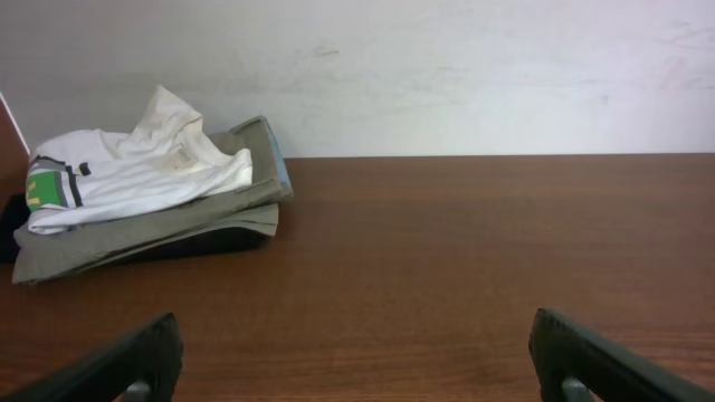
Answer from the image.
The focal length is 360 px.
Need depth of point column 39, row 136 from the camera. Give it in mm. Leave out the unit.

608

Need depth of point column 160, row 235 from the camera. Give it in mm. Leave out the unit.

365

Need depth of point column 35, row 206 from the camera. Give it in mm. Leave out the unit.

362

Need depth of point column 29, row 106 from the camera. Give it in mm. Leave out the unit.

582

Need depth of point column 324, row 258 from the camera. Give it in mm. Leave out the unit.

391

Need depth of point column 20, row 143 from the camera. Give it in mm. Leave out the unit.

605

